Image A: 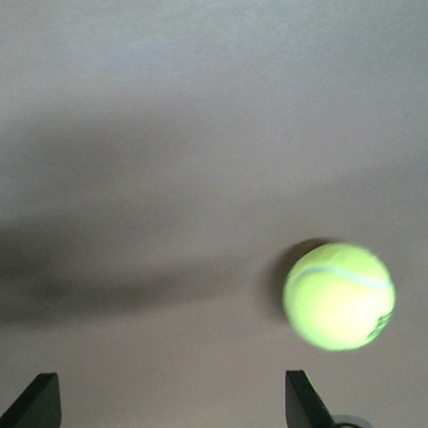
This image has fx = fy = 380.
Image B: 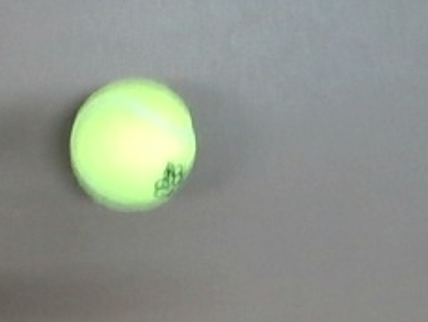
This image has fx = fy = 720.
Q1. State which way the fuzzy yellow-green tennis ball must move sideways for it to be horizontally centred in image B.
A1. Right

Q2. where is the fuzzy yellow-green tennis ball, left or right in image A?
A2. Right

